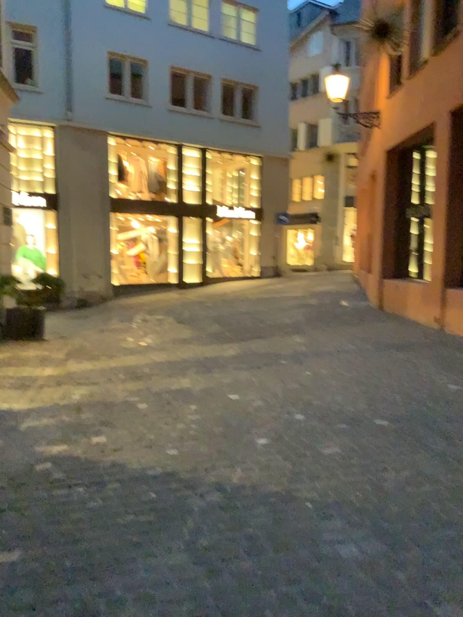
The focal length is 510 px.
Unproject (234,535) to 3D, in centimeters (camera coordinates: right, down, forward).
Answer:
(1, 103, 226)

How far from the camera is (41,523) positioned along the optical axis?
244 cm

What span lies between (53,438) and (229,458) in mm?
1311

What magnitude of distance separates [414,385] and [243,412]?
1.59 metres

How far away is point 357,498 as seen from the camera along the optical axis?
2.54 meters

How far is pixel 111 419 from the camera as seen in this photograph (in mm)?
3943

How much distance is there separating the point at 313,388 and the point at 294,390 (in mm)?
184

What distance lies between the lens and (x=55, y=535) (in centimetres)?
233

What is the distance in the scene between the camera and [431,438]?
3.28 metres

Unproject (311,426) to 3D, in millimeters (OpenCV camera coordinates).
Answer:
(565, 876, 3594)

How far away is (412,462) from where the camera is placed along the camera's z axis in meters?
2.92

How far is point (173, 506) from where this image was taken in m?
2.55

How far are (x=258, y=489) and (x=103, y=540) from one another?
0.82 metres

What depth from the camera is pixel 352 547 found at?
7.00 feet

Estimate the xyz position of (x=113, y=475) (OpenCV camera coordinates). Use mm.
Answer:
(-670, 990, 2930)

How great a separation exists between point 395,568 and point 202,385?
10.0 feet

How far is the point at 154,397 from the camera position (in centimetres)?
453
